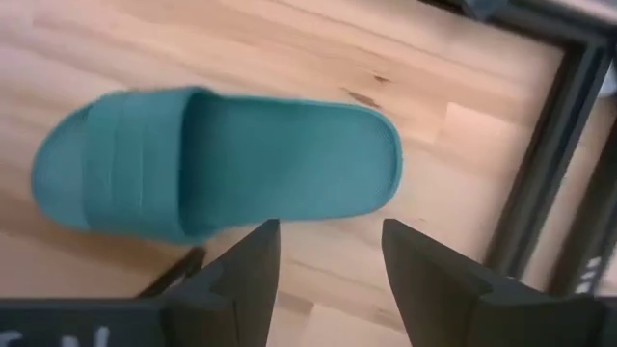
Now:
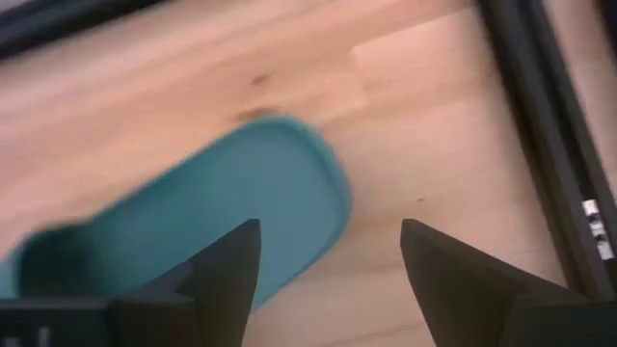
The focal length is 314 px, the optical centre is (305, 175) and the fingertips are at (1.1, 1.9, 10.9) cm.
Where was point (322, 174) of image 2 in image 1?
[386, 169]
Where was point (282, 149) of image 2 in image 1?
[372, 138]
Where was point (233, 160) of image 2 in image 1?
[337, 123]
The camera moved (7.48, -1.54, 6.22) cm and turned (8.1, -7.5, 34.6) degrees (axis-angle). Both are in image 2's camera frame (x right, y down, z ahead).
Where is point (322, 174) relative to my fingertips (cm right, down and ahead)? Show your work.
In image 1: (386, 169)
Lens distortion: small
Without the rotation = (386, 169) rotated by (-8.1, 7.5, -34.6) degrees = (423, 152)
Disparity in x = 423 - 322 = 101 px
Pixels from centre = 423 - 305 = 118 px
Depth = (focal length * move right - pixels from centre * move ahead) / disparity = (314 * 7.48 - 118 * 6.22) / 101 = (2348.72 - 733.96) / 101 = 1614.76 / 101 = 16.0 cm
Right of the camera = (x - centre x) * depth / focal length = (322 - 305) * 16.0 / 314 = 0.9 cm
Down from the camera = (y - centre y) * depth / focal length = (174 - 175) * 16.0 / 314 = -0.1 cm
From the fingertips = (right, down, depth) - fingertips = (0.9, -0.1, 16.0) - (1.1, 1.9, 10.9) = (-0.2, -2.0, 5.1) cm
Between the fingers? no
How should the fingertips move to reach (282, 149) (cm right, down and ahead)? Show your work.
In image 1: (372, 138)
Lens distortion: small
Without the rotation = (372, 138) rotated by (-8.1, 7.5, -34.6) degrees = (392, 135)
Disparity in x = 392 - 282 = 110 px
Pixels from centre = 392 - 305 = 87 px
Depth = (focal length * move right - pixels from centre * move ahead) / disparity = (314 * 7.48 - 87 * 6.22) / 110 = (2348.72 - 541.14) / 110 = 1807.58 / 110 = 16.4 cm
Right of the camera = (x - centre x) * depth / focal length = (282 - 305) * 16.4 / 314 = -1.2 cm
Down from the camera = (y - centre y) * depth / focal length = (149 - 175) * 16.4 / 314 = -1.4 cm
From the fingertips = (right, down, depth) - fingertips = (-1.2, -1.4, 16.4) - (1.1, 1.9, 10.9) = (-2.3, -3.3, 5.5) cm
Between the fingers? no
